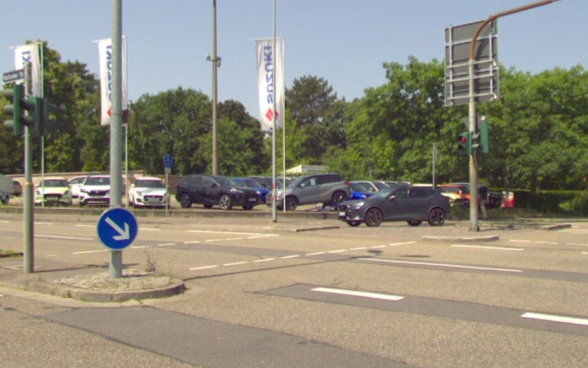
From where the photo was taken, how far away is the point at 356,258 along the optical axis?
1266cm

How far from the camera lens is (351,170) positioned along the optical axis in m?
50.3

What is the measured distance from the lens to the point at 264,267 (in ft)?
36.3

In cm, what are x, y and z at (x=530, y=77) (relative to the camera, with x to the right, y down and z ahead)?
(1590, -693, 4278)

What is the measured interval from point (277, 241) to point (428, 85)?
58.1ft

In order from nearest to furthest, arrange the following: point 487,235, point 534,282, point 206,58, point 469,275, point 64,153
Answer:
point 534,282, point 469,275, point 487,235, point 206,58, point 64,153

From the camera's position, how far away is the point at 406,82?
29281 millimetres

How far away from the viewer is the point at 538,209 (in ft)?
132

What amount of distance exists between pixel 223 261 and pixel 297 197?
18.0 m

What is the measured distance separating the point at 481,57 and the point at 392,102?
12.2m

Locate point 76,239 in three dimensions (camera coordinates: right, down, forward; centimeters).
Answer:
(-618, 153, 1780)

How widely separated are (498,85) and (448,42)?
7.17ft

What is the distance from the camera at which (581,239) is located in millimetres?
16738

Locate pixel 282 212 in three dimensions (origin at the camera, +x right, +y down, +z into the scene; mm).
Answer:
(-547, 1312, 29797)

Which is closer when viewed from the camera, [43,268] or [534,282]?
[534,282]

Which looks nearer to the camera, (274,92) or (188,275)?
(188,275)

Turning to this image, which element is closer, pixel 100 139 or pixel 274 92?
pixel 274 92

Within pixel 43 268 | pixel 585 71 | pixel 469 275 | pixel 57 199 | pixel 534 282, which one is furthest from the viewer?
pixel 585 71

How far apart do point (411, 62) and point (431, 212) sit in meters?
9.78

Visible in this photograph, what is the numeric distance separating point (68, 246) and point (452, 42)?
12.6 metres

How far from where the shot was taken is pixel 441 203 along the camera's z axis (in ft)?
78.3

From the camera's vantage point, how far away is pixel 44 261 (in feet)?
40.7

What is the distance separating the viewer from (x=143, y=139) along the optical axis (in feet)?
186
